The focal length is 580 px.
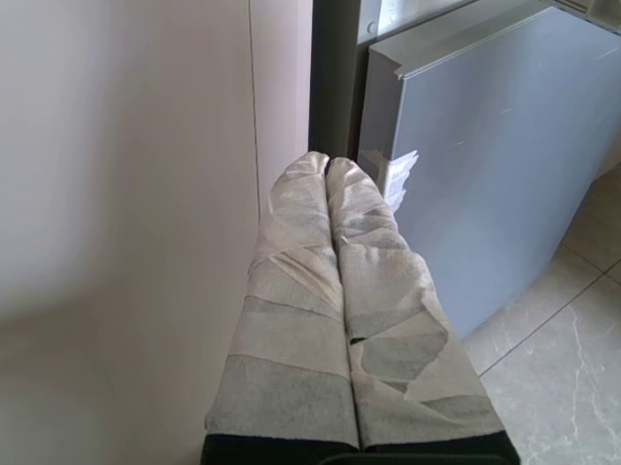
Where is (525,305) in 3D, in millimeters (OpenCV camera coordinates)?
(440, 150, 1259)

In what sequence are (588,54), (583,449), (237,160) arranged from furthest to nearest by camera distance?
(583,449)
(588,54)
(237,160)

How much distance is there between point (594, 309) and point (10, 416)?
44.19 inches

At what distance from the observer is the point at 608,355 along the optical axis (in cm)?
120.1

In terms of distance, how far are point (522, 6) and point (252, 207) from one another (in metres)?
0.341

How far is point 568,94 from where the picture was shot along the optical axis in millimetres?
752

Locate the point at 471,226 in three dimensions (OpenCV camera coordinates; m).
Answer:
(0.215, -0.010, 0.817)

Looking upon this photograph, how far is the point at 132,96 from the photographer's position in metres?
0.426

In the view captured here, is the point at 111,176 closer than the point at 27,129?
No

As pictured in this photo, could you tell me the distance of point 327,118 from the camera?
0.605 m

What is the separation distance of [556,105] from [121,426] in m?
0.680

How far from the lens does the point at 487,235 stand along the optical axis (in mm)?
875

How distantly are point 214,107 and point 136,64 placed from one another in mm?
89

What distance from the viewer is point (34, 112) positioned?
1.252 ft

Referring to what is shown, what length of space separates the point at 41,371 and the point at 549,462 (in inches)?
34.74

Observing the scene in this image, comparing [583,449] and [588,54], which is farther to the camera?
[583,449]

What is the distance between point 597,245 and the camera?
1364mm

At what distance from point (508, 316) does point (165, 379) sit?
78.1cm

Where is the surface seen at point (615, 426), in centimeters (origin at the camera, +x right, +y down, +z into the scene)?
(54.7, 35.1, 111.3)

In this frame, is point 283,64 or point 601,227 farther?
point 601,227

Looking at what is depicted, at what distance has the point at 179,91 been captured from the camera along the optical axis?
452mm

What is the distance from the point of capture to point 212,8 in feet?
1.385

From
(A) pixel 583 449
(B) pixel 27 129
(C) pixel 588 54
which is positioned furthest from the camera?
(A) pixel 583 449
